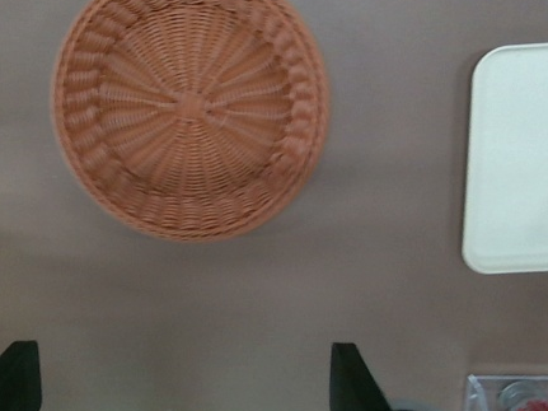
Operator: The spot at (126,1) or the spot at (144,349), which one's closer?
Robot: the spot at (126,1)
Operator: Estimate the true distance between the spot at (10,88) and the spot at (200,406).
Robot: 48.0 centimetres
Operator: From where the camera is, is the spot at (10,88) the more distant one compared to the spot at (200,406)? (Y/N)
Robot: N
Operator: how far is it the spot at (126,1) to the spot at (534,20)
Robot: 43.6 centimetres
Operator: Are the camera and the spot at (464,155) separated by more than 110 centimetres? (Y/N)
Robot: N
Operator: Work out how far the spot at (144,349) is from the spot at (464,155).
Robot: 46.9 centimetres
